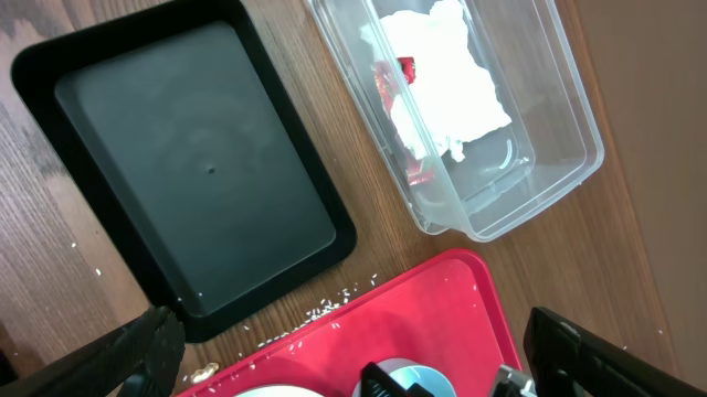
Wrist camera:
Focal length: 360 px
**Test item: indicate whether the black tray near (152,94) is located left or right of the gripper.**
left

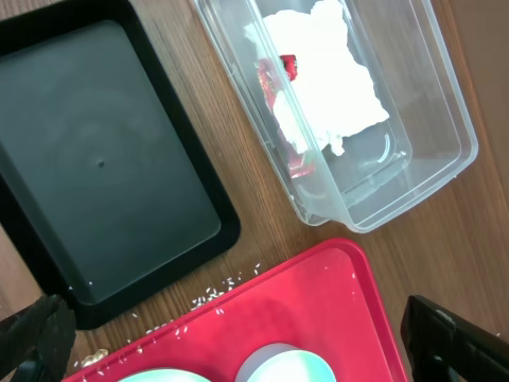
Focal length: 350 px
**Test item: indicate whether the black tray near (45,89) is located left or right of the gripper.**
left

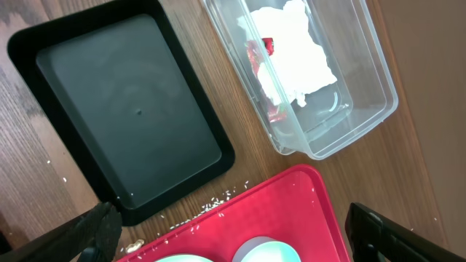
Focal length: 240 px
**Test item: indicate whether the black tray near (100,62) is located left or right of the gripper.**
left

